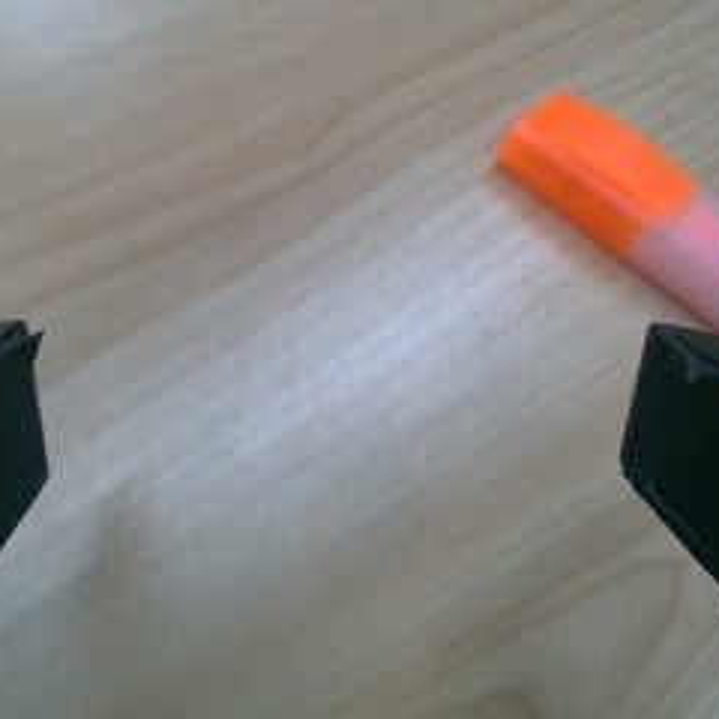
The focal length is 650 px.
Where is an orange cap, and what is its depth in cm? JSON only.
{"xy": [573, 154], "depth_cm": 14.9}
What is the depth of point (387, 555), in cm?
12.3
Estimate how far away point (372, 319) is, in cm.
14.4
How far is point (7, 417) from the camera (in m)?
0.086
